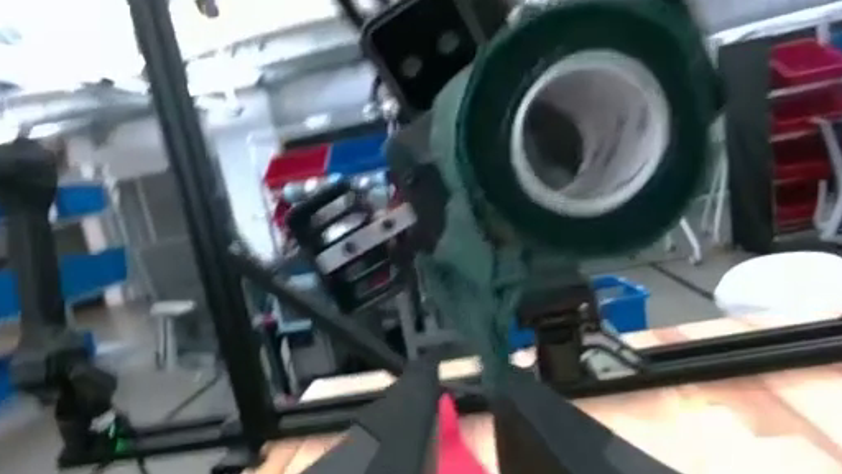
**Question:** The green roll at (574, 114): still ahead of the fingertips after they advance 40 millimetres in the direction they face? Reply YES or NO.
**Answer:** NO

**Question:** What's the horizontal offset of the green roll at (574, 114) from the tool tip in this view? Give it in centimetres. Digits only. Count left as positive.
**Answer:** -2.1

